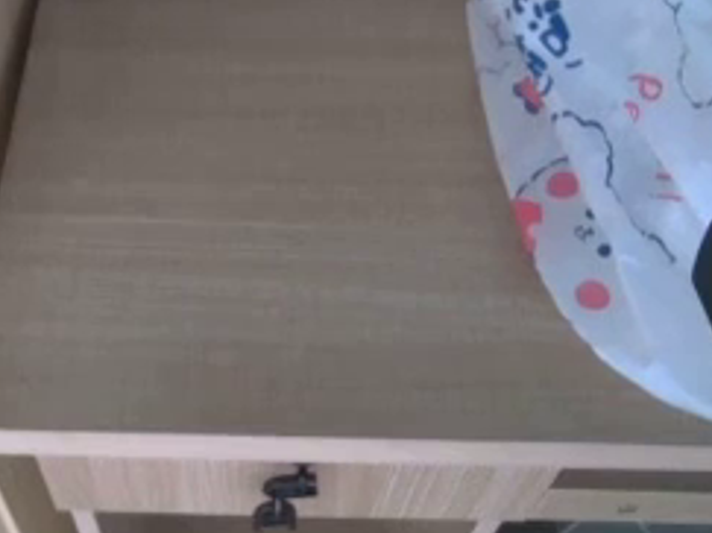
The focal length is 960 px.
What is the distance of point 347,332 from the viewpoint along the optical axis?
51.0cm

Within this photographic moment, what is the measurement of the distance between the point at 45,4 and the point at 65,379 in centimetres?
28.4

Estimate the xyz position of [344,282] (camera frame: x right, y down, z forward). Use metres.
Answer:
(-0.009, 0.009, 0.528)

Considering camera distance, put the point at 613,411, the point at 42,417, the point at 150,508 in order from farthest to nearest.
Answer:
1. the point at 150,508
2. the point at 613,411
3. the point at 42,417

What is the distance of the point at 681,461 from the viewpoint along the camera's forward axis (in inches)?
19.89

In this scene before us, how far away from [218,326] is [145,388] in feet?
0.17

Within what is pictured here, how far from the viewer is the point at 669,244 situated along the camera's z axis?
1.616ft

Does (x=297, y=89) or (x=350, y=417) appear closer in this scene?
(x=350, y=417)

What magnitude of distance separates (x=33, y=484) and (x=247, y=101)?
0.35 metres

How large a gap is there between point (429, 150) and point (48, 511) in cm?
45.7

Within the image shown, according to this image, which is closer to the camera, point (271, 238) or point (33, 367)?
point (33, 367)

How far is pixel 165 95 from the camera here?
59.4 cm

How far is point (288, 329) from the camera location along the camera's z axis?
50.6 cm

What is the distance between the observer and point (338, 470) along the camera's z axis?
545 millimetres

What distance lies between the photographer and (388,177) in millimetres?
577

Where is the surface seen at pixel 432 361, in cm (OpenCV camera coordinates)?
(3.6, 4.9, 50.6)

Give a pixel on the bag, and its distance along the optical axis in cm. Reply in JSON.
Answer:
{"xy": [613, 106], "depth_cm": 49.7}

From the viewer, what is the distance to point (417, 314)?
52.2cm
